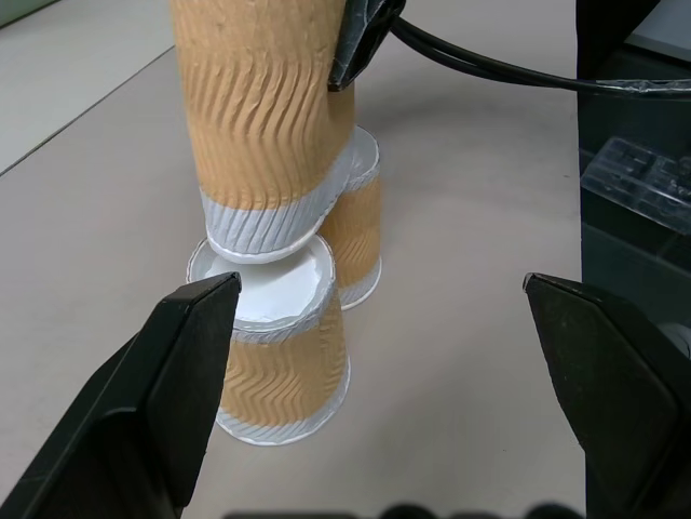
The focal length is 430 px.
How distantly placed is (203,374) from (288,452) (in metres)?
0.128

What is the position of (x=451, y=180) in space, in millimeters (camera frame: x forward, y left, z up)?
(307, -76, 58)

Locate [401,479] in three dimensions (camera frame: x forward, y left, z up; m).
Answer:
(0.182, -0.023, -0.094)

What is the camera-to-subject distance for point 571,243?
26.9cm

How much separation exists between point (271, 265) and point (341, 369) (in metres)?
0.067

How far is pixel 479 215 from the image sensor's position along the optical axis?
28.5 cm

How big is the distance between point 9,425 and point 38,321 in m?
0.055

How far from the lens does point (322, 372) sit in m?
0.168

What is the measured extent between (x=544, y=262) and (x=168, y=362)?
0.245 m

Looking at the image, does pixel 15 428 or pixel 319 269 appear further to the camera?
pixel 15 428

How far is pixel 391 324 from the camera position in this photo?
0.231m

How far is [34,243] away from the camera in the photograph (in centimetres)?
25.9

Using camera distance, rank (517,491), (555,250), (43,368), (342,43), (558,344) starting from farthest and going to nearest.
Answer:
(555,250) → (43,368) → (517,491) → (342,43) → (558,344)

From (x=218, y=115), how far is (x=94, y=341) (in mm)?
166

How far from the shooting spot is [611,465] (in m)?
0.072

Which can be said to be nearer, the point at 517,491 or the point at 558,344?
the point at 558,344

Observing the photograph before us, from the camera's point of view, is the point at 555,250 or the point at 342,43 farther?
the point at 555,250

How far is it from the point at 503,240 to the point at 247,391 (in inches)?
7.39

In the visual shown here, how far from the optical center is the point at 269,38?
0.103 meters

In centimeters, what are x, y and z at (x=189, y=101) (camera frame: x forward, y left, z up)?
(11.6, 4.3, 4.4)

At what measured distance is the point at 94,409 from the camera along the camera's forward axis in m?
0.059

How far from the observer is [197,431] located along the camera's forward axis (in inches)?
2.95

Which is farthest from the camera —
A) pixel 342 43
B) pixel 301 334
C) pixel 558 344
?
pixel 301 334
